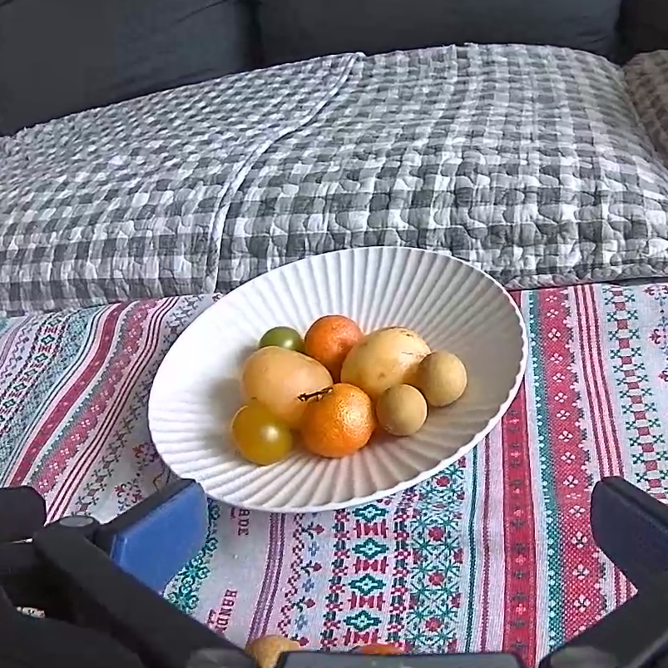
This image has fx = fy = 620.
Which way, rightward or leftward in the camera's view, must the round brown fruit at 401,411 be slid to knock into the green fruit at 280,335?

leftward

From the viewpoint of someone standing in front of the camera but facing toward the lens, on which side, left or right, does the green fruit at 280,335 sit relative to the round brown fruit at 401,411?

right

